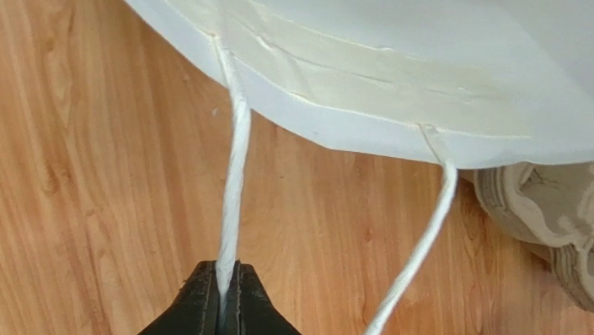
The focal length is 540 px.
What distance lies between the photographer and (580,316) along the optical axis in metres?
0.544

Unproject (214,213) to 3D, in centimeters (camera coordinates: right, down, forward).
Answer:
(-5.2, 2.9, 33.6)

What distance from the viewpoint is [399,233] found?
41.7cm

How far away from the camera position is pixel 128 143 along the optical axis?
0.304 m

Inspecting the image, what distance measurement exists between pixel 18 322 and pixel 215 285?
21.9cm

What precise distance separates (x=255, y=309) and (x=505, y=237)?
416 mm

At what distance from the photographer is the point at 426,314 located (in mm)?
440

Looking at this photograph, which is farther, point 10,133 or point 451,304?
point 451,304

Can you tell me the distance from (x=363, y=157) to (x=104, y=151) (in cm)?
18.2

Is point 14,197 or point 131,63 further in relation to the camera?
point 131,63

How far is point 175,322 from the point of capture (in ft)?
0.308

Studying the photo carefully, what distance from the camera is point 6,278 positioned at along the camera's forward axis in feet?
0.899

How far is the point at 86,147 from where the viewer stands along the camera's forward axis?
292 mm

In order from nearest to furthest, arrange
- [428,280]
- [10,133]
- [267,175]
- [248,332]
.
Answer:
[248,332], [10,133], [267,175], [428,280]

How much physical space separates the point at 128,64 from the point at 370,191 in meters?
0.191

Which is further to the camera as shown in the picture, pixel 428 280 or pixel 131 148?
pixel 428 280

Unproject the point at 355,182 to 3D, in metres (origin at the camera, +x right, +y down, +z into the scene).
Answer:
(0.039, 0.011, 0.391)

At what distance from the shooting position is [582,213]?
42.0 cm

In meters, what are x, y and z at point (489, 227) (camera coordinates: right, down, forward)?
(0.155, 0.050, 0.466)

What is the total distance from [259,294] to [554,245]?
35.1 cm

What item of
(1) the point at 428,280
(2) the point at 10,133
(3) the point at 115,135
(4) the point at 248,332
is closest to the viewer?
(4) the point at 248,332

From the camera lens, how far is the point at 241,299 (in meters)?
0.107

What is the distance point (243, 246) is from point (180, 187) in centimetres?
5.9
